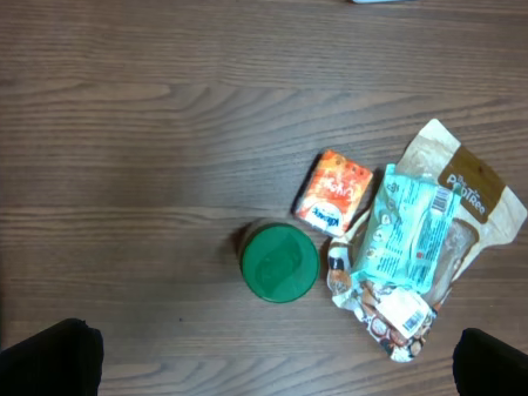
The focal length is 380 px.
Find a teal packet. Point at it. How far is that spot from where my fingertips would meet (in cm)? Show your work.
Where the fingertips would meet: at (271, 344), depth ≈ 9.5 cm
Teal packet: at (415, 206), depth ≈ 37.2 cm
Ahead = object depth - fingertip depth = 37.2 - 9.5 = 27.7 cm
Right of the fingertips ≈ 13.9 cm
Down from the fingertips ≈ -3.7 cm
Total distance = √(ahead² + right² + down²) = √(27.7² + 13.9² + (-3.7)²) = 31.2 cm
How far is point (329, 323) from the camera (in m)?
0.414
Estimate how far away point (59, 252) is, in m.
0.376
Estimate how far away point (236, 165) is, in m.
0.393
